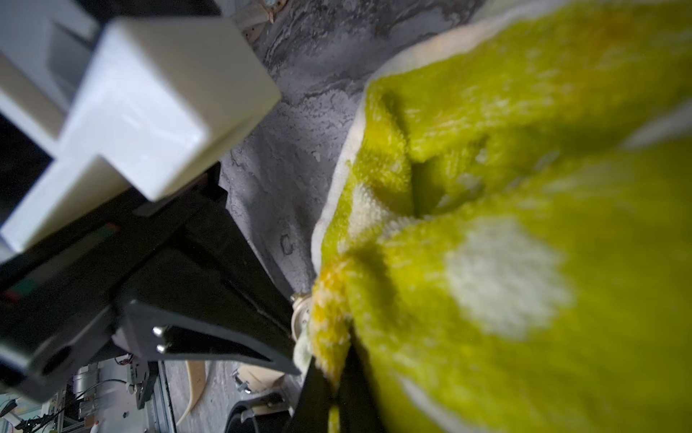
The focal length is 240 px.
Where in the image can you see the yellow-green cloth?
(506, 233)

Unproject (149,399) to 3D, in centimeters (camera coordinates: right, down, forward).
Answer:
(-23.4, 22.1, 30.5)

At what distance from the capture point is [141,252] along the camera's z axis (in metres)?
0.09

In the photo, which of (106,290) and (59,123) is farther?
(106,290)

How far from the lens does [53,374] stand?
3.02 inches

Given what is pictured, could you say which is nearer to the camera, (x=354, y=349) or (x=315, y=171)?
(x=354, y=349)

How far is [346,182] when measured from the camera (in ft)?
0.33

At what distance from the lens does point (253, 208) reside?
17.4 centimetres

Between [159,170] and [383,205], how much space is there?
63 mm

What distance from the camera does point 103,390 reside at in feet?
1.74

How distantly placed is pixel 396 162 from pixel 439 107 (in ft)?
0.07

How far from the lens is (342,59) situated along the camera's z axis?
4.97 inches

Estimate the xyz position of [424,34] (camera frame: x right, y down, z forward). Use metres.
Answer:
(0.036, -0.065, 0.096)

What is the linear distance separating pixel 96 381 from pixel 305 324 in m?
0.82

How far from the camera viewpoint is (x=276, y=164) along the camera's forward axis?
0.16m

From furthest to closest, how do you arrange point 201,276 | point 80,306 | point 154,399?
1. point 154,399
2. point 201,276
3. point 80,306

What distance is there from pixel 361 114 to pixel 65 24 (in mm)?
82

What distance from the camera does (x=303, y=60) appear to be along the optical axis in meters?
0.15
